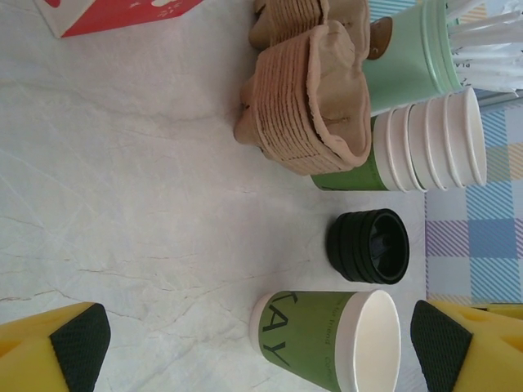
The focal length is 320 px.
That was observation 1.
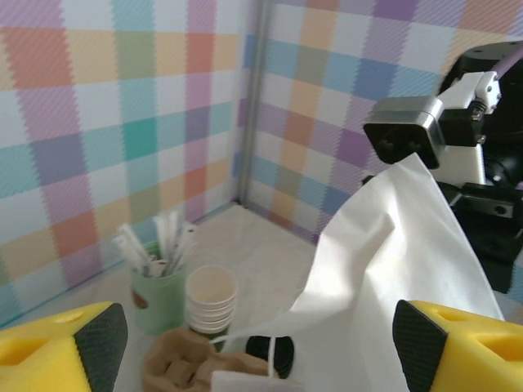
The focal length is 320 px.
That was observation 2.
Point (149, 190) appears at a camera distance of 31.6 inches.
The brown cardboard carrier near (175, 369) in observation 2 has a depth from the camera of 21.1 inches.
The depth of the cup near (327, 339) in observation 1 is 9.0 inches.
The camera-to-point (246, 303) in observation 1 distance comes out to 11.6 inches.
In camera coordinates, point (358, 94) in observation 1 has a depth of 11.7 inches.
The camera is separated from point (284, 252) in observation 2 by 35.8 inches.
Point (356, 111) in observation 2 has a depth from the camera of 32.2 inches.
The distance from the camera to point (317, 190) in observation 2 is 38.1 inches.
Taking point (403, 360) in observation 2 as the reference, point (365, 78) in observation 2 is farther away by 27.1 inches.
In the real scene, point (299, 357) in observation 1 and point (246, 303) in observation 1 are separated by 2.7 inches, point to point.
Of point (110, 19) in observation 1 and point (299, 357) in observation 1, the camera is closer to point (110, 19) in observation 1.
